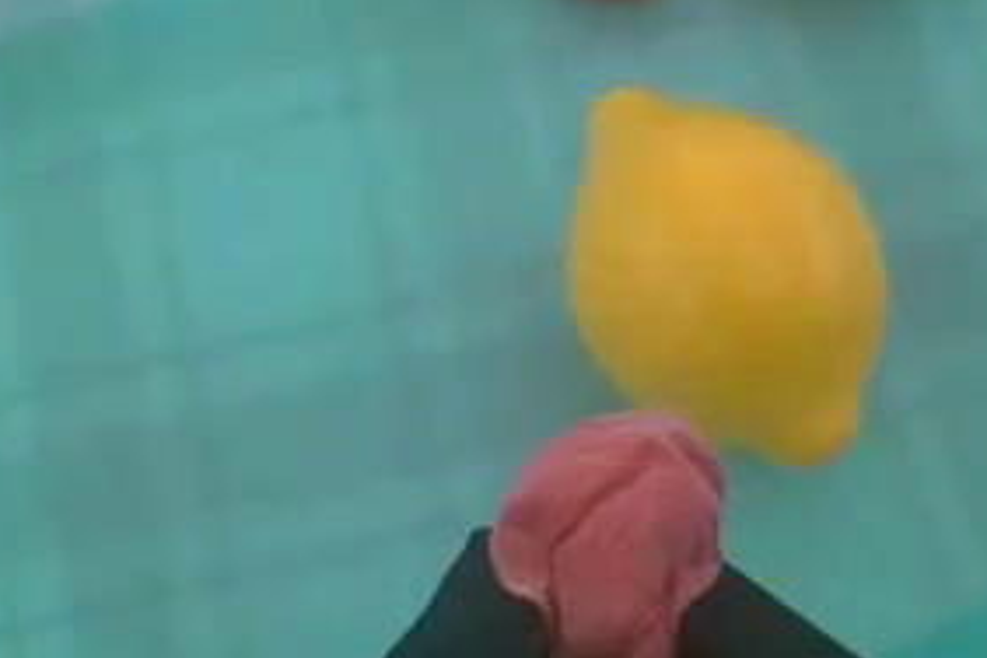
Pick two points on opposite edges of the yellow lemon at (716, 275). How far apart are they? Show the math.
True size ~ 4.6 cm
Endpoints: (571, 238), (883, 319)
Size in the image = sqrt((883 - 571)**2 + (319 - 238)**2) = 322 px
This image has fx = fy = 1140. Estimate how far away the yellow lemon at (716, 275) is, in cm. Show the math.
Distance from the camera = focal length * true size / size in the image = 1140 * 4.6 / 322 = 16.3 cm
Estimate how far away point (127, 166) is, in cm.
20.5
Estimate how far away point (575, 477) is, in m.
0.089
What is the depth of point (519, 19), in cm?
20.7
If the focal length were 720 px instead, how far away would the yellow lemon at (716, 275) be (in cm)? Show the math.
Distance from the camera = focal length * true size / size in the image = 720 * 4.6 / 322 = 10.3 cm
